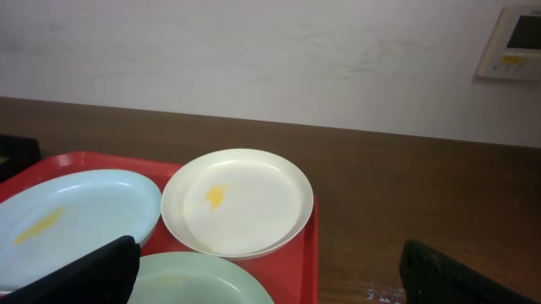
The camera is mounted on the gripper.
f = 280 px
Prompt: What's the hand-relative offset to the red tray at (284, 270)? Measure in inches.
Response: 0.6 inches right, 6.1 inches down and 5.2 inches forward

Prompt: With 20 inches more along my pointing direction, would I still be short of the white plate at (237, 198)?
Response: no

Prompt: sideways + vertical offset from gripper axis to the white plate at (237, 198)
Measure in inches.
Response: 1.6 inches left and 5.4 inches down

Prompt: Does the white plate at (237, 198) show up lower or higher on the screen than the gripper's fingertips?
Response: higher

